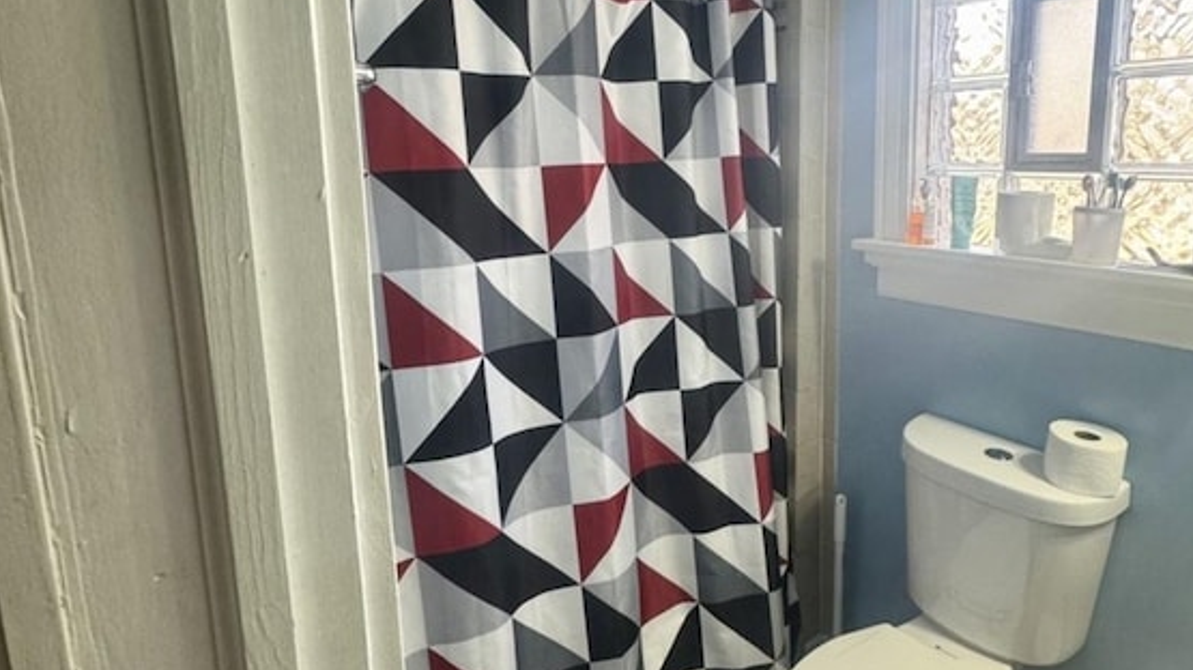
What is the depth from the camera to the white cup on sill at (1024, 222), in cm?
152.8
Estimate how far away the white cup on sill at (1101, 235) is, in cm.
141.0
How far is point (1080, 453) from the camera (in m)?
1.39
